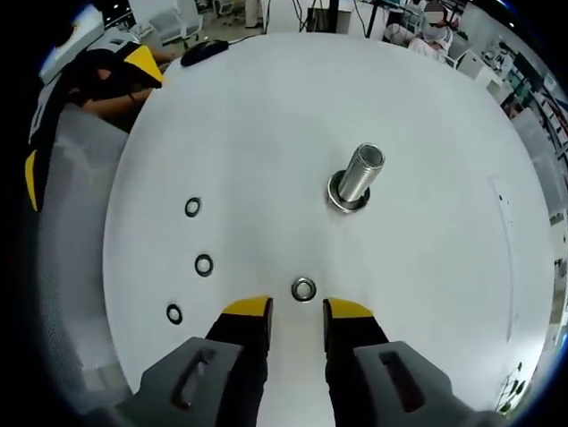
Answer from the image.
- I want to know how far the washer @ column 304, row 289 is from the bolt @ column 358, row 177. Give it in meters. Return JSON.
- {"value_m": 0.089}
- For this image, determine the depth of the bolt @ column 358, row 177. Give it in meters. Return JSON.
- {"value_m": 0.109}
- From the viewpoint of this shot, is the washer @ column 304, row 289 under 0.05 m away? Return JSON.
- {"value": false}
- Can you estimate how far the spot at column 187, row 205 is from the spot at column 387, row 197? Give it in meters. Return JSON.
- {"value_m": 0.186}
- Let me know the depth of the spot at column 396, row 273. Give it in meters. Return JSON.
- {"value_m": 0.133}
- quick q: the spot at column 207, row 175 farther from cam than the spot at column 216, row 89? Return JSON.
- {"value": false}
- What's the camera depth reading for the spot at column 273, row 280? Give it in meters. Return JSON.
- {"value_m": 0.138}
- Give the depth of the spot at column 150, row 150 relative to the camera. Give it in meters. Return JSON.
- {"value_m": 0.193}
